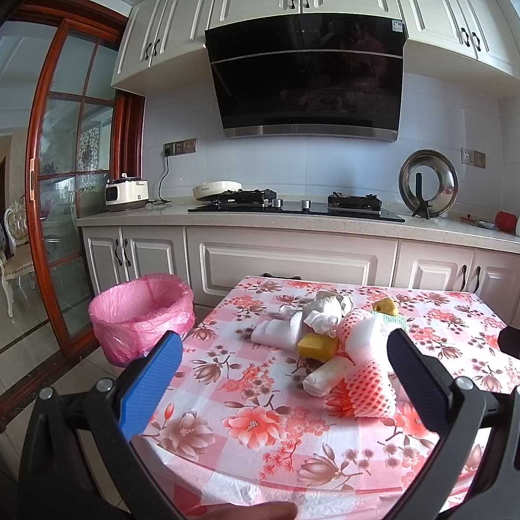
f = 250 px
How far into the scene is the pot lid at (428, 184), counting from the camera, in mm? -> Maybe 904 millimeters.
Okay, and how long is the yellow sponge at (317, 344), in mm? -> I'd say 71 millimeters.
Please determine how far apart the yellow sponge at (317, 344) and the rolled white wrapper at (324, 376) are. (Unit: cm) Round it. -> Looks like 7 centimeters.
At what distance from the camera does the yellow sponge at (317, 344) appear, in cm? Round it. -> Looks like 42 centimeters.
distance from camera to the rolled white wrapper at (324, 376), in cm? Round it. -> It's 35 centimeters away.
